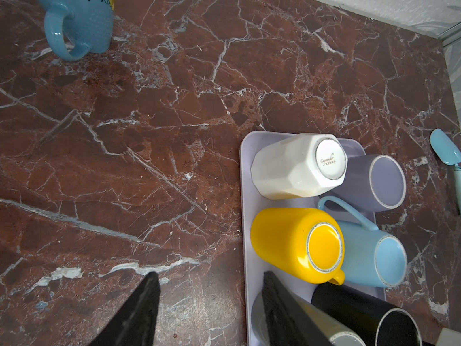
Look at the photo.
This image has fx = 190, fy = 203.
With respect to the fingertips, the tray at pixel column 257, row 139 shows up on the right side of the frame.
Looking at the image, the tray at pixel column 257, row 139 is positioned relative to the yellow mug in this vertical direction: up.
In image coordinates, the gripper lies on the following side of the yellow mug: left.
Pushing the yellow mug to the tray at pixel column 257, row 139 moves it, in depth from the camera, farther
